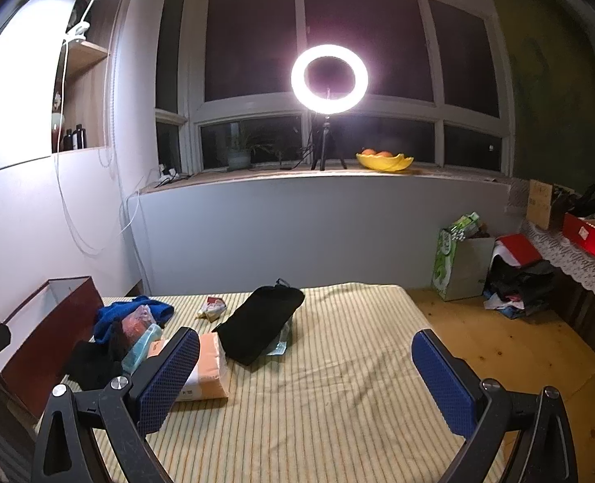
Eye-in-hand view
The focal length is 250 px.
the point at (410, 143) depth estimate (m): 1.42
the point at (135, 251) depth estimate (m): 0.81
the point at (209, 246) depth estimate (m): 0.81
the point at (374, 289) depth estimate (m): 0.48
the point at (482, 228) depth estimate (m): 0.73
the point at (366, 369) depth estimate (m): 0.29
